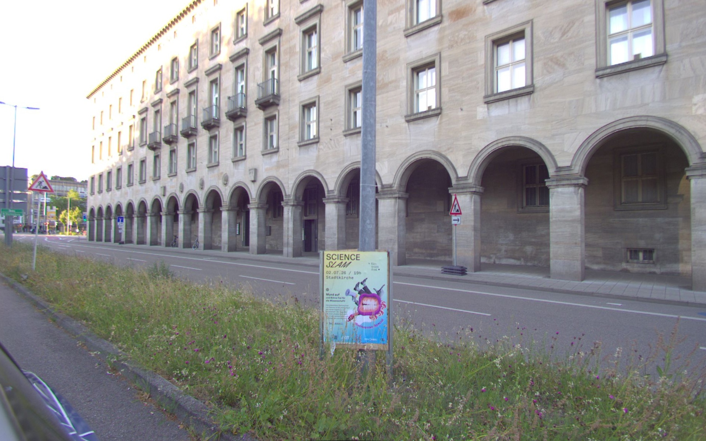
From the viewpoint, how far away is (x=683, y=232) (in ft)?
42.3

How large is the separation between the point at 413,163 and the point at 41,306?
13.5 meters

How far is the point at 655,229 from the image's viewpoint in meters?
13.4

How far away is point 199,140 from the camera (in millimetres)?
29799

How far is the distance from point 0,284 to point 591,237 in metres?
19.5

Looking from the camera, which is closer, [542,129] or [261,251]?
[542,129]

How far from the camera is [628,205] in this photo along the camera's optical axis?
45.6ft

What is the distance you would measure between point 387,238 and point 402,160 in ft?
11.7

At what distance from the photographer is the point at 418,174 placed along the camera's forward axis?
20049 millimetres

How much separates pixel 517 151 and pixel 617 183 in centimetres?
406

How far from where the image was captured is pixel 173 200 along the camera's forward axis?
3376 cm

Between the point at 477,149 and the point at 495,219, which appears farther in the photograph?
the point at 495,219

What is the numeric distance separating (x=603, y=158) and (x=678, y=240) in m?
3.79

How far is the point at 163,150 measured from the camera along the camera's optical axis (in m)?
34.5

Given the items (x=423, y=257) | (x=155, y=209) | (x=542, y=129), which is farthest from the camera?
(x=155, y=209)

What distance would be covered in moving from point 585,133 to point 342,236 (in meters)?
11.6

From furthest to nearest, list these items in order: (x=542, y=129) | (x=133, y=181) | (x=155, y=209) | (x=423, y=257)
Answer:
(x=133, y=181)
(x=155, y=209)
(x=423, y=257)
(x=542, y=129)

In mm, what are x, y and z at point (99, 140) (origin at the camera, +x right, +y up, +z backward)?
(-32769, 10154, -48491)

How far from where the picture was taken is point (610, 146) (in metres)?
14.3

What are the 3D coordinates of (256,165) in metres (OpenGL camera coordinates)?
(-6.06, 3.44, -24.32)

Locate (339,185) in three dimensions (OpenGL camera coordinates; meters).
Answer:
(-0.42, 1.74, -19.26)

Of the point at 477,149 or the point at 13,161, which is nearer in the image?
the point at 477,149

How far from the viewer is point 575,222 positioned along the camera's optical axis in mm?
12062
